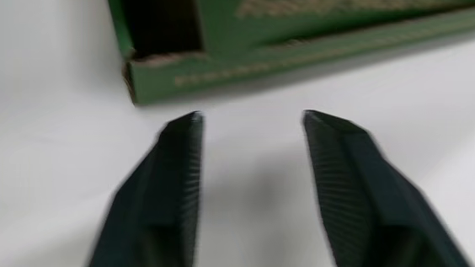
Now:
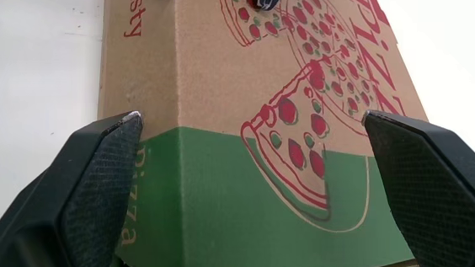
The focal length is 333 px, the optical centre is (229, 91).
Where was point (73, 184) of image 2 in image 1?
on the gripper
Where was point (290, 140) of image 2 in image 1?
out of view
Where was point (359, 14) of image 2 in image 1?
out of view
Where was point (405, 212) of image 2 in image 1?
on the gripper
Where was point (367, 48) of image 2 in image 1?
out of view
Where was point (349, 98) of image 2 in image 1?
out of view
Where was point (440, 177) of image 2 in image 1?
on the gripper
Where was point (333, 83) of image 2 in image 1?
out of view
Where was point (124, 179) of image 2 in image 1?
on the gripper
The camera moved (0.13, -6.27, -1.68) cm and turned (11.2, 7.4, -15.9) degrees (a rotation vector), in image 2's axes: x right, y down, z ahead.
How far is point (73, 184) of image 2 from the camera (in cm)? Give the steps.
Same point in image 1: it moves with the camera, so can't triangulate
Estimated depth ≈ 6.2 cm
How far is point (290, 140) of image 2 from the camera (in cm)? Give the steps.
Same point in image 1: out of view, so can't triangulate
Estimated depth ≈ 12.5 cm
